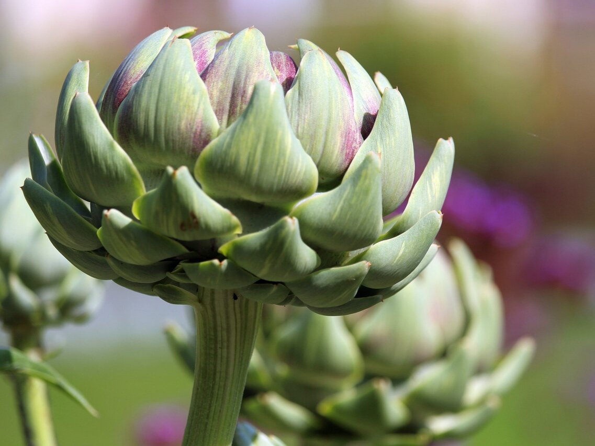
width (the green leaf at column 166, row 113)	2.5 cm.
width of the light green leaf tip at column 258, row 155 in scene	2.9 cm.
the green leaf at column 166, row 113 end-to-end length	3.7 cm.
